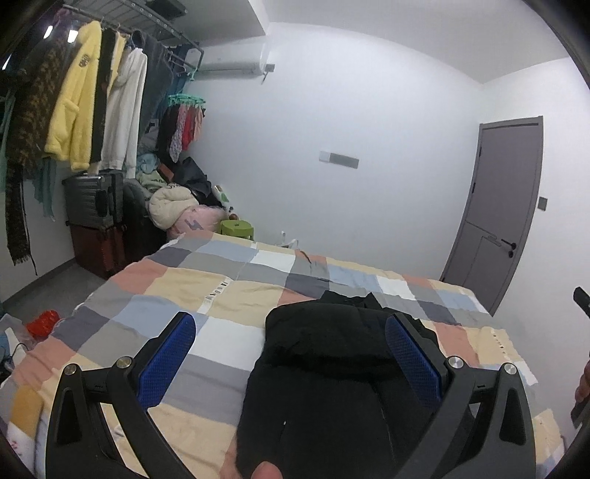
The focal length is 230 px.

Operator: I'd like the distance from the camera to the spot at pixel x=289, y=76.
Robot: about 1.63 metres
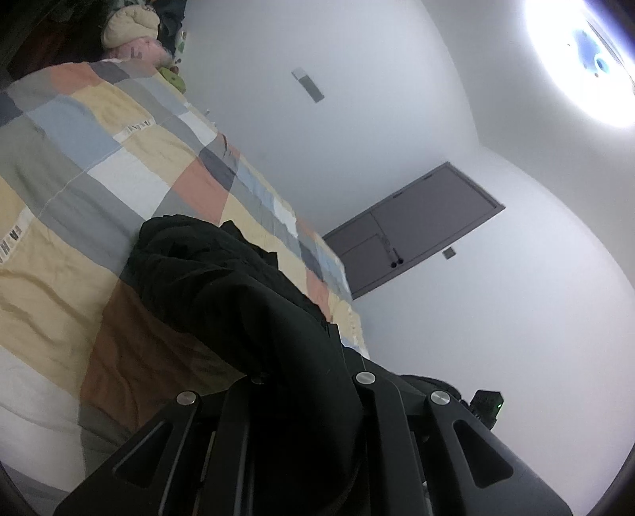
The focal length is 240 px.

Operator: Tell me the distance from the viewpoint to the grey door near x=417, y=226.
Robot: about 2.02 metres
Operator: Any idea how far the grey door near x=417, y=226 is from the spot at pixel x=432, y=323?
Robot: about 0.90 metres
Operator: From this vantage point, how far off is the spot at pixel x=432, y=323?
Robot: about 1.53 metres
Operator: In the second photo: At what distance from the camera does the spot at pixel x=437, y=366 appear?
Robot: about 1.35 metres
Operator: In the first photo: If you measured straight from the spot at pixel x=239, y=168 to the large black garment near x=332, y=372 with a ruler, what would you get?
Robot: about 1.89 metres
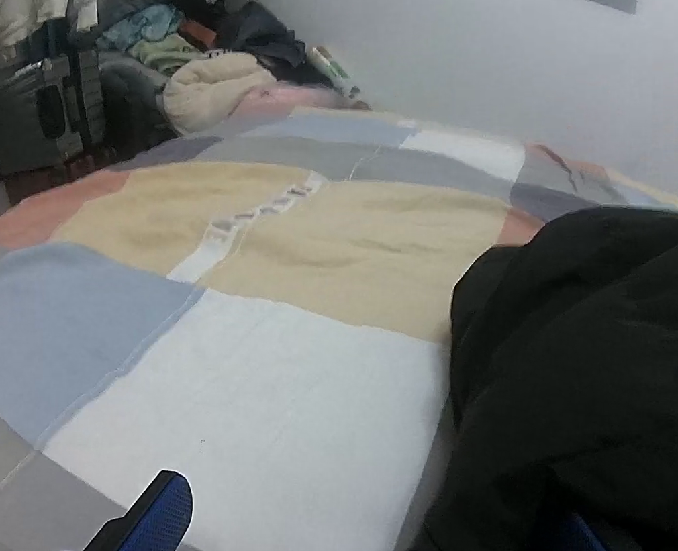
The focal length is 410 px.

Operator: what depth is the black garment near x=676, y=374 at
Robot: about 0.07 metres
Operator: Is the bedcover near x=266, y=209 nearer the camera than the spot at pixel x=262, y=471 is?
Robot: no
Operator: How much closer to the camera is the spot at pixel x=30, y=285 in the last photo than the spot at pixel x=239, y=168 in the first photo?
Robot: 1.66 metres
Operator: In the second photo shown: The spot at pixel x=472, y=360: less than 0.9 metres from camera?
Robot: no
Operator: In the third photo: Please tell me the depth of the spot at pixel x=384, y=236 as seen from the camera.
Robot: about 0.35 metres
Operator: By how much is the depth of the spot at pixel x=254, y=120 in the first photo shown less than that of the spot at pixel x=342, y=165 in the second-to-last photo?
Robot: 0.34 metres
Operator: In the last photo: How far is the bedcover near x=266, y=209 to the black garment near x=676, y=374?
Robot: about 0.36 metres
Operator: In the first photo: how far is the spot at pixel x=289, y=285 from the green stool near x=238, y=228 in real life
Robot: about 1.09 metres
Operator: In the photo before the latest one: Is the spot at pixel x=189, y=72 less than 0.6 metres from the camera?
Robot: no
